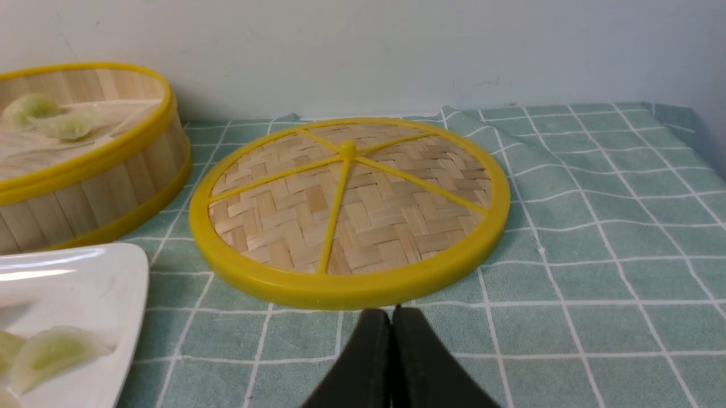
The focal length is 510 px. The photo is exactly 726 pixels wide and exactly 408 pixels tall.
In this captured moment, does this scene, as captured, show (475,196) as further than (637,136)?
No

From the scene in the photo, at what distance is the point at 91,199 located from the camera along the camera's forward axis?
0.398 metres

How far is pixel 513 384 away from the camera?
0.941ft

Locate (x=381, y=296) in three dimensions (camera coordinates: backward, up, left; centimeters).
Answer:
(-33.3, -5.4, -0.5)

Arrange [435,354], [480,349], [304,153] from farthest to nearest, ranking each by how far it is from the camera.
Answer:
[304,153], [480,349], [435,354]

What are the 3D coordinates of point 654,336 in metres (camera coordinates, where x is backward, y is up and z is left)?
(-0.309, -0.074, -0.167)

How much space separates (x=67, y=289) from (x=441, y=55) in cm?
42.0

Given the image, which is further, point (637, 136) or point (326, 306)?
point (637, 136)

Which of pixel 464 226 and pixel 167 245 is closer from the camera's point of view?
pixel 464 226

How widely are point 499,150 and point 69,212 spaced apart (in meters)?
0.376

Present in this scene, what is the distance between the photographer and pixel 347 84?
585mm

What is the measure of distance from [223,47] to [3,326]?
1.126 ft

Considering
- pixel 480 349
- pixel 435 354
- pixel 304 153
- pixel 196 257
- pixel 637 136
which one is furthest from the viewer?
pixel 637 136

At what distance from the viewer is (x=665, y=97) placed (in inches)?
23.63

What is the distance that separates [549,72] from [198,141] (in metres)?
0.398

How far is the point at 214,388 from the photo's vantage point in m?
0.294

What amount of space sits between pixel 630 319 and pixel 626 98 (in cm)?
37.1

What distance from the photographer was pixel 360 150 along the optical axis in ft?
1.516

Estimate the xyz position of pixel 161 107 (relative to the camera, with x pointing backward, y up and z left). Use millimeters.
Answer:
(-453, 93, 186)

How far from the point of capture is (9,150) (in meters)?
0.480

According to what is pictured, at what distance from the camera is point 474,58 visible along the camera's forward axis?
0.568 metres

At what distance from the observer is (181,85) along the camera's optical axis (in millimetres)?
581

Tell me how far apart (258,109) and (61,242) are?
0.271 m
